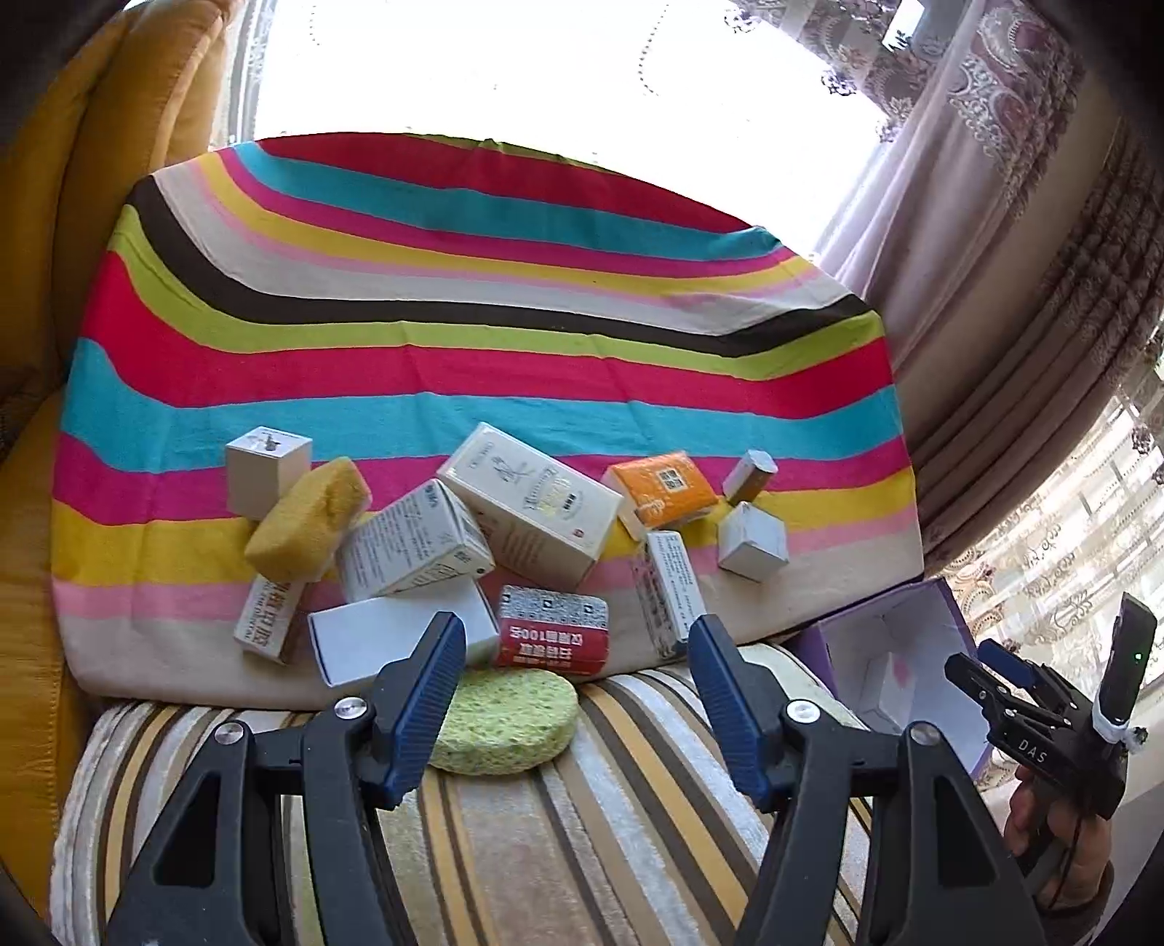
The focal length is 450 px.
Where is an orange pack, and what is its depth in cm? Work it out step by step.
Pixel: (659, 492)
Opposite edges: (639, 459), (691, 520)
Span in the image = sqrt((691 - 639)^2 + (520 - 459)^2) = 80 px
Physical span ≈ 5.6 cm
Distance = focal length * physical span / span in the image = 450 * 5.6 / 80 = 31.5 cm
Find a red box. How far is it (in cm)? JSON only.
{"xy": [557, 641], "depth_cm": 21.4}
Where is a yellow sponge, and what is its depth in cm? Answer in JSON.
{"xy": [310, 521], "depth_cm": 17.4}
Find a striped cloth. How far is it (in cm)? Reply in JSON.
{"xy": [466, 379], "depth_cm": 35.1}
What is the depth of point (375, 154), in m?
0.401
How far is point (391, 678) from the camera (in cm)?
8.6
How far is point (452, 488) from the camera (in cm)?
23.2
